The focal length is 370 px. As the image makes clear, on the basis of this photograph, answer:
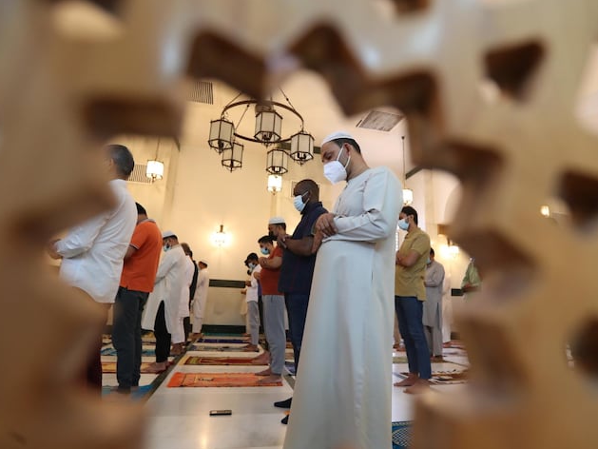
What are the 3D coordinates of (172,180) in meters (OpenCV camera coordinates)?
(-2.09, -0.73, 6.14)

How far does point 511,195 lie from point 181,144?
6667 millimetres

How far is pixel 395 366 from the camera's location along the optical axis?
296 cm

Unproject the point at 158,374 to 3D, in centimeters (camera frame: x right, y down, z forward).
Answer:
(-91, 97, 237)

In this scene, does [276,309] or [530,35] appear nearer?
[530,35]

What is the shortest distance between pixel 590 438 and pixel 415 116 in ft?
0.87

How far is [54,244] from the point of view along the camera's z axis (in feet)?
4.29

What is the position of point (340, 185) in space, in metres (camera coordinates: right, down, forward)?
(0.71, -0.64, 6.16)

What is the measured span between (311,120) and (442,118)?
18.1ft

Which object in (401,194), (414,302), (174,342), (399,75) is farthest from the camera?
(174,342)

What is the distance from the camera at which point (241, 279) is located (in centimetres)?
618

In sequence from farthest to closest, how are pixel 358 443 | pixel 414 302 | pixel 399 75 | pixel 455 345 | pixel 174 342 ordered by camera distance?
pixel 455 345 → pixel 174 342 → pixel 414 302 → pixel 358 443 → pixel 399 75

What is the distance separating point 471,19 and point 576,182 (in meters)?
0.16

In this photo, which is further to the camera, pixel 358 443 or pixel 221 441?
pixel 221 441

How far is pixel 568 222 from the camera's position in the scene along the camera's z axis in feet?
1.13

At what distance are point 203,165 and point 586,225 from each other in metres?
6.46

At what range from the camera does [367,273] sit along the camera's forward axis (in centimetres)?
101

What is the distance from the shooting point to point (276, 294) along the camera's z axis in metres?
2.44

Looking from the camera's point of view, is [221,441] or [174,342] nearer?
[221,441]

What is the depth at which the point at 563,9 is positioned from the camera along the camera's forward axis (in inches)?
11.4

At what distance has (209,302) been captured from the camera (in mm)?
5980

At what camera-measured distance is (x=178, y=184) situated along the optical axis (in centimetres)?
626

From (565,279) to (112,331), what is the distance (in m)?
1.86
